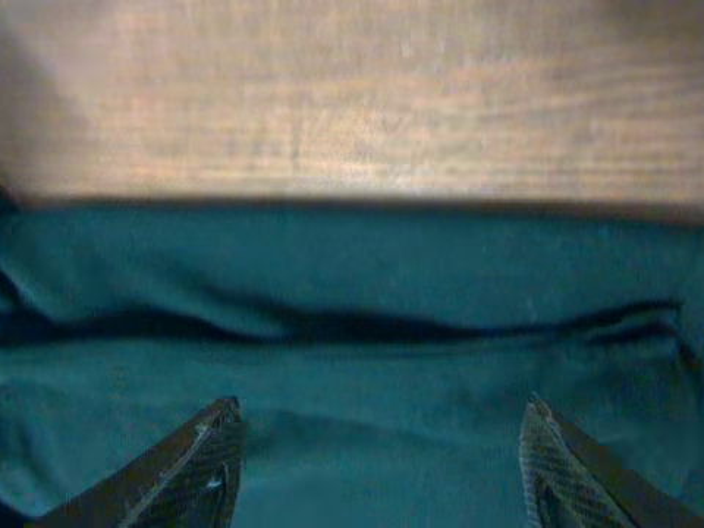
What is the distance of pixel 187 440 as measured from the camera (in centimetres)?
7.5

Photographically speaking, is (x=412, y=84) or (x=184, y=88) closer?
(x=412, y=84)

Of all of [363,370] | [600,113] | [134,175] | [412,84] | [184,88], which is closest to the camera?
[600,113]

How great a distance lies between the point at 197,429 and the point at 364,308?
0.586 feet

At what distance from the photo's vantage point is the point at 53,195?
314 mm

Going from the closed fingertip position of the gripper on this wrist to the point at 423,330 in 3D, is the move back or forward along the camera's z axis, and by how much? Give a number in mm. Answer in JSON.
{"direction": "forward", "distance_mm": 151}

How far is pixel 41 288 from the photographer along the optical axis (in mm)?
304

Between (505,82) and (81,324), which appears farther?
(81,324)

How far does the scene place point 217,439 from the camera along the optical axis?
8.2cm

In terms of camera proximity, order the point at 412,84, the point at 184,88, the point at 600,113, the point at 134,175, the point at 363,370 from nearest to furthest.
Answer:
1. the point at 600,113
2. the point at 412,84
3. the point at 363,370
4. the point at 184,88
5. the point at 134,175

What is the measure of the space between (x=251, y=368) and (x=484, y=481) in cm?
13.9

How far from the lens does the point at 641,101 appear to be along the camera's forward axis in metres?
0.196

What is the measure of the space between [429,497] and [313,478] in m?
0.069

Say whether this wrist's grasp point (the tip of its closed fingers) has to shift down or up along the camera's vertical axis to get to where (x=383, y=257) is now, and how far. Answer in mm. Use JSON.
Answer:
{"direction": "up", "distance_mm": 38}

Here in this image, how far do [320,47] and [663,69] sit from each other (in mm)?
157

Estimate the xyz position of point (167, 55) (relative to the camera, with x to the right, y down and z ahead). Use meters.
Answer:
(-0.101, -0.116, 0.268)

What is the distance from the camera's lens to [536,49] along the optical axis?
0.677 ft

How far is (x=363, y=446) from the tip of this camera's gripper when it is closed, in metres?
0.186

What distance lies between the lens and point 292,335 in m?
0.265

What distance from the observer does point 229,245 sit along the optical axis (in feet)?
0.892

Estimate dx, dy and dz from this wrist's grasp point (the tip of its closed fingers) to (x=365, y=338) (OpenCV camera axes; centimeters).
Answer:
(0.2, 0.5, 16.0)

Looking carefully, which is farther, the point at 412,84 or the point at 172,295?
the point at 172,295

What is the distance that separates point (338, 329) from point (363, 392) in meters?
0.036

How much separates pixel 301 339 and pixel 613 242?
164 mm

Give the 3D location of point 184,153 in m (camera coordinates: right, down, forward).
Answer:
(-0.095, -0.063, 0.276)

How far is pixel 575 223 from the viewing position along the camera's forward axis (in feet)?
0.699

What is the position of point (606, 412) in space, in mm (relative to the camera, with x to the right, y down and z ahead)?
(120, 70, 216)
